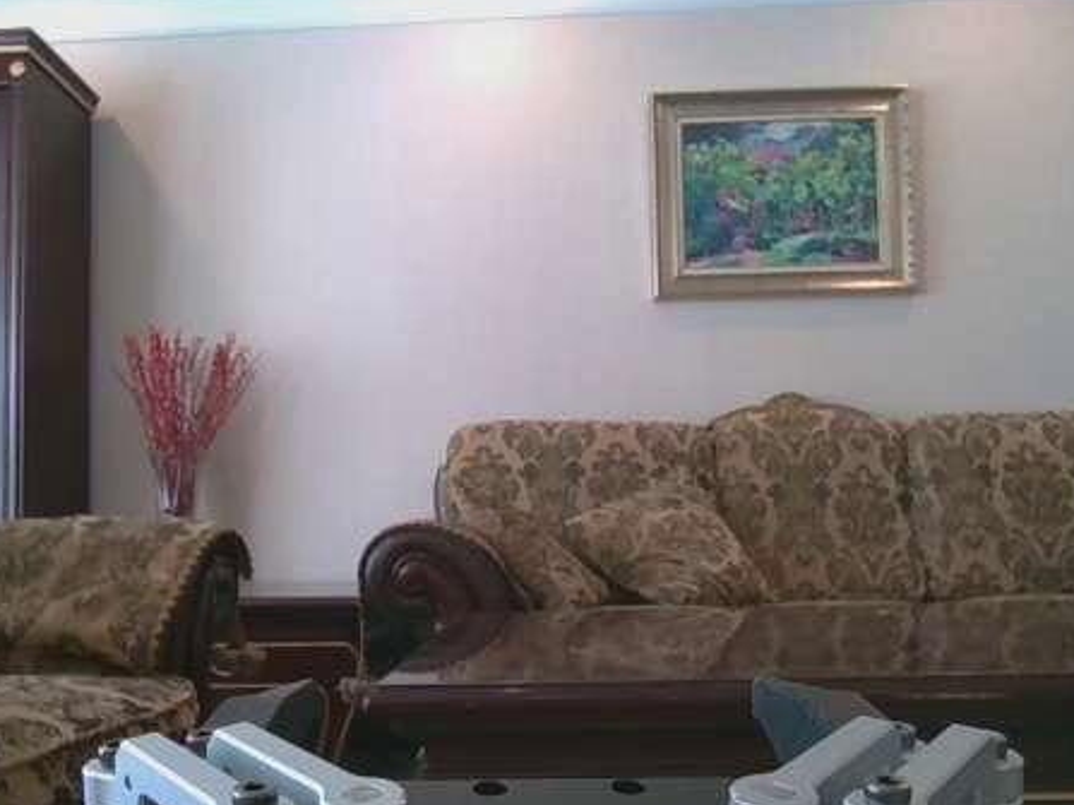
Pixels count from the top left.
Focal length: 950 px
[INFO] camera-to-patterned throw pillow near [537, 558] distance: 2100 millimeters
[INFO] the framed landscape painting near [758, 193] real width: 775 millimeters
